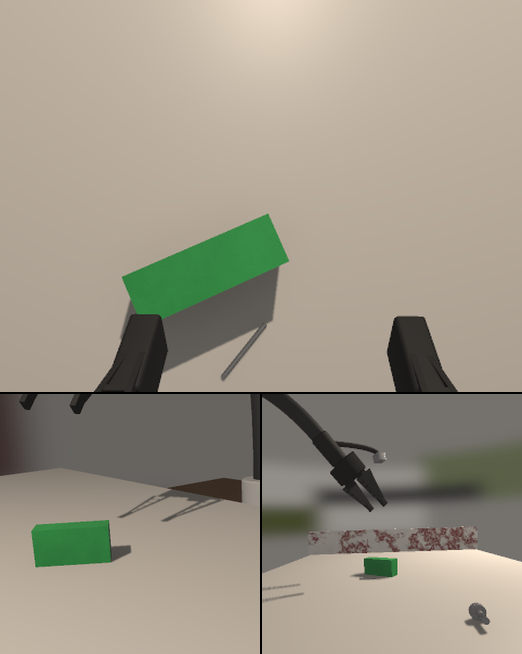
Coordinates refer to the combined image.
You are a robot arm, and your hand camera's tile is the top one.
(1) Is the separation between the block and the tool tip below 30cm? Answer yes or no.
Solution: Yes
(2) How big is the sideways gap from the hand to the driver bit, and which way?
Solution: Left by 2.4cm
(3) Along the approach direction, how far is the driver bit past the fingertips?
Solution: About 11.8cm
